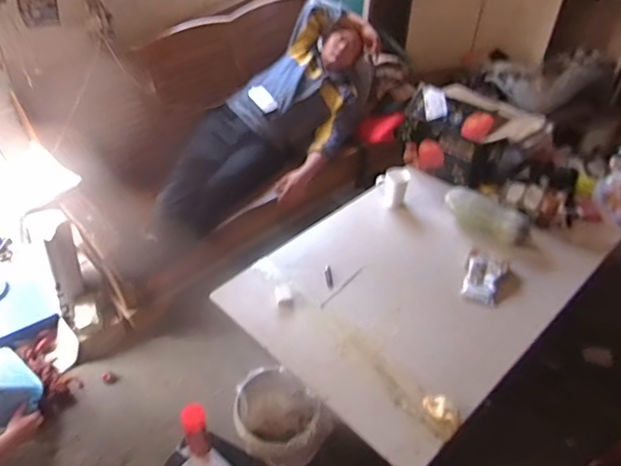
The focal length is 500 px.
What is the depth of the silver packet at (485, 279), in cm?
159.8
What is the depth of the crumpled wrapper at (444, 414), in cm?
125.4
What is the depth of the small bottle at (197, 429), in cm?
136.1
